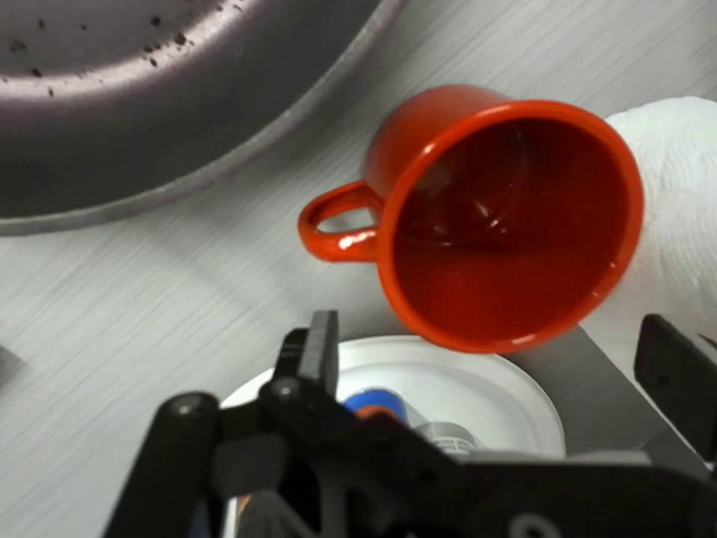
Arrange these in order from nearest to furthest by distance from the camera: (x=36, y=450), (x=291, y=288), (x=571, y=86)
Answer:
1. (x=571, y=86)
2. (x=291, y=288)
3. (x=36, y=450)

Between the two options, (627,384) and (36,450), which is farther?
(627,384)

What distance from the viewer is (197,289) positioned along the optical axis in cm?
27.1

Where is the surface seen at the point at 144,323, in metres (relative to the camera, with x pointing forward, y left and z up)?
(0.277, 0.106, -0.027)

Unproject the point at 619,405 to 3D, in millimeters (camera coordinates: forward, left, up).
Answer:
(340, -165, -86)

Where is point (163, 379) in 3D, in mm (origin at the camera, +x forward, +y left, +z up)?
(295, 103, -58)

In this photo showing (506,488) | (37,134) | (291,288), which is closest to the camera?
(506,488)

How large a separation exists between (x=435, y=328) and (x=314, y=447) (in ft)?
0.255

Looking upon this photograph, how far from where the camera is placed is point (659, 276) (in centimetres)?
17.2

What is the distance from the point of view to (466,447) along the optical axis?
318 millimetres

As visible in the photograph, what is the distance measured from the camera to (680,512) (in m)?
0.083

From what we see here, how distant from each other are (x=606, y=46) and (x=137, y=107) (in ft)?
0.645

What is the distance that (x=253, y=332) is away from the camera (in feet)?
0.940

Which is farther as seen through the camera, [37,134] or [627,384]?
[627,384]

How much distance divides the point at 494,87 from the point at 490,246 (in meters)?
0.070

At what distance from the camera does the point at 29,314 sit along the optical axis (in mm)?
268

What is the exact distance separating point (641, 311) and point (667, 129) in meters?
0.078

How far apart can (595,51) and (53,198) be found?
0.221m

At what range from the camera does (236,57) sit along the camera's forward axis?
212mm

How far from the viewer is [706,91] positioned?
9.67 inches

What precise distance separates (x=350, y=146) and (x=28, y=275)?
0.159 metres

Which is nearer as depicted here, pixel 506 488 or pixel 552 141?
pixel 506 488

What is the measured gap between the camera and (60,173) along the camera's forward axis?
7.90 inches
